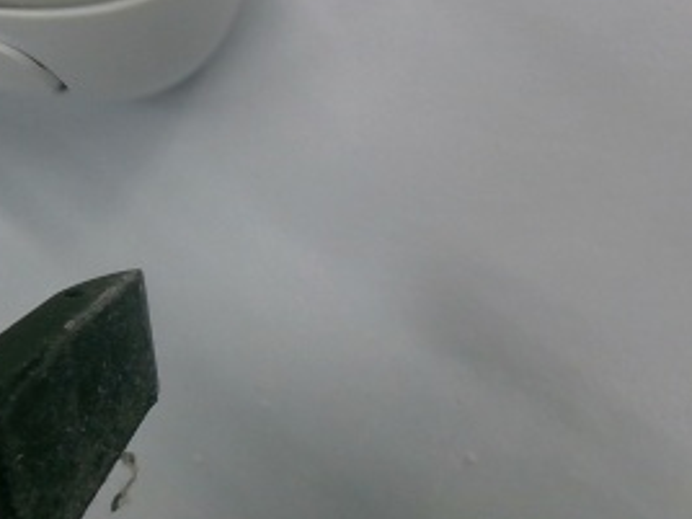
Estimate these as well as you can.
1. Please report the distance between the lens and the point at (675, 32).
around 157 mm
2. Where along the depth axis is the point at (225, 223), counting from the camera?
around 165 mm
3. Taking depth into account, what's the distance between the point at (225, 223) and the point at (223, 200)?
around 7 mm
